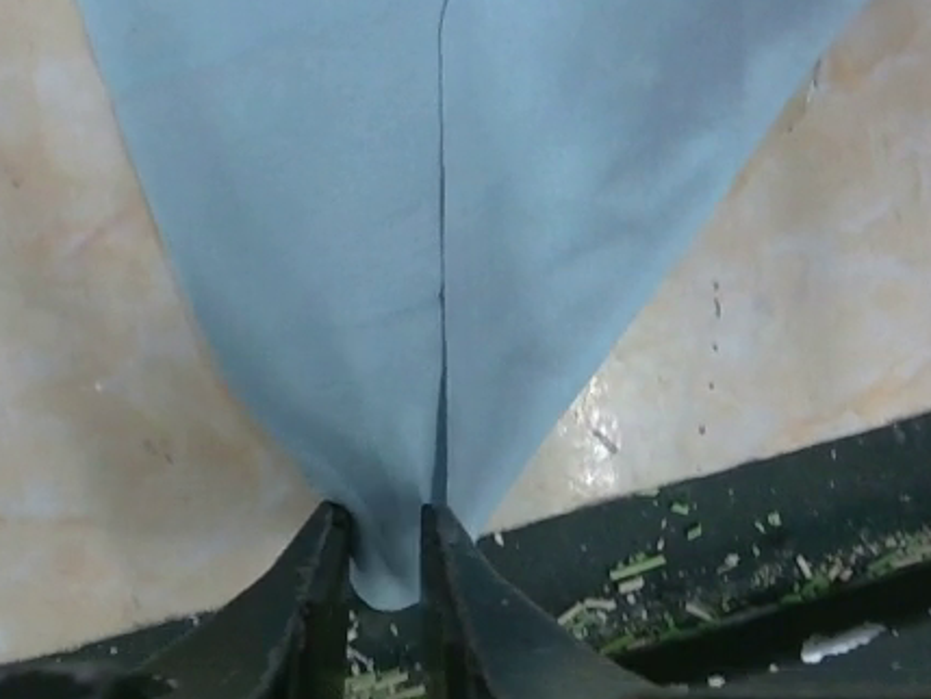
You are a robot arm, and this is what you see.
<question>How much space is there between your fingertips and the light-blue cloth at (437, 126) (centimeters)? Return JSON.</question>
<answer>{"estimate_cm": 7}</answer>
